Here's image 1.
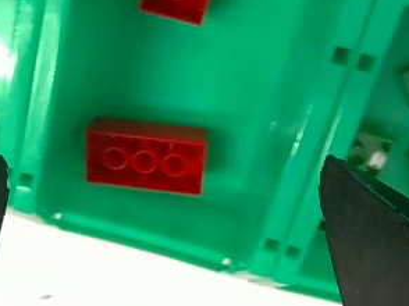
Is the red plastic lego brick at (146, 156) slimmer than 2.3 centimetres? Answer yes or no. No
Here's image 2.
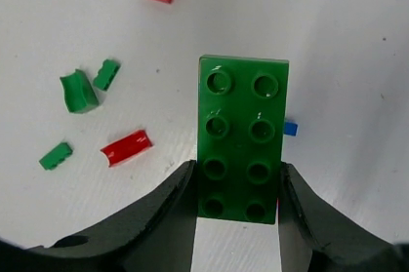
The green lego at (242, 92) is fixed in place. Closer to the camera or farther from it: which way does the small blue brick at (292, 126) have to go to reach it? Closer
